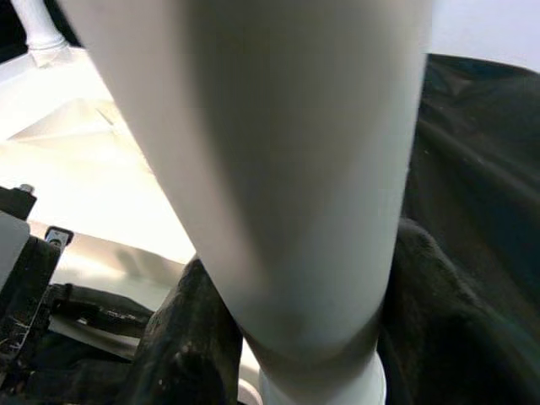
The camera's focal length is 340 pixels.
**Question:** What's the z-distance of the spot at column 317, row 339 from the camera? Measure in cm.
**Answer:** I'd estimate 6.2 centimeters.

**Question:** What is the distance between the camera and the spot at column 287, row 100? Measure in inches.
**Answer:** The camera is 1.7 inches from the spot at column 287, row 100.

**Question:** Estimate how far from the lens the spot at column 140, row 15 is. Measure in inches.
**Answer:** Approximately 1.5 inches.

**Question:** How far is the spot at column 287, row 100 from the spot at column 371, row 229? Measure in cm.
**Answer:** 2.3 centimeters

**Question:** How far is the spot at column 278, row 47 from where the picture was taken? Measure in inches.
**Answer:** Around 1.5 inches.

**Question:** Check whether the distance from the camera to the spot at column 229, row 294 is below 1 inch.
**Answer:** no

